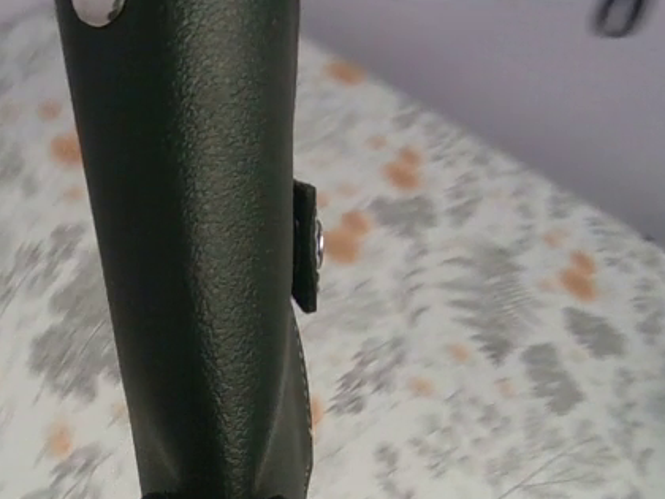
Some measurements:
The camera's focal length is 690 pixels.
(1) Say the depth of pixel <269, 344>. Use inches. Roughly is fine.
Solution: 3
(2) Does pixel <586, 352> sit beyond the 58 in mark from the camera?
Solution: no
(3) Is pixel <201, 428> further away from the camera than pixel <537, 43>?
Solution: no
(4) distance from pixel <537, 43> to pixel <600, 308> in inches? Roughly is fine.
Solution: 12
